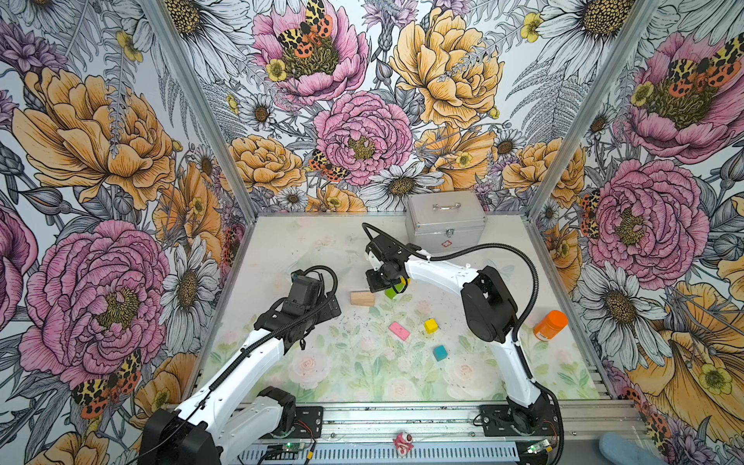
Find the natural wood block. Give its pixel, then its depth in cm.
(356, 298), 94.9 cm
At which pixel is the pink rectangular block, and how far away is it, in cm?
(403, 333), 90.6 cm
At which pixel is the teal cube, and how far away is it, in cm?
(440, 352), 86.8 cm
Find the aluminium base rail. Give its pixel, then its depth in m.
(631, 416), 0.779 m
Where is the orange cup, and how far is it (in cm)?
(550, 326), 83.1 cm
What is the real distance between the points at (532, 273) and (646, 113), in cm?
57.5
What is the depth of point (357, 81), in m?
0.880
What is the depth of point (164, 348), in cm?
77.0
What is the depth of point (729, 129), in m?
0.570
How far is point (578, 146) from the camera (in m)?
0.991
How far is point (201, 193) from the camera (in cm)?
93.8
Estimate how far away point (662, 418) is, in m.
0.707
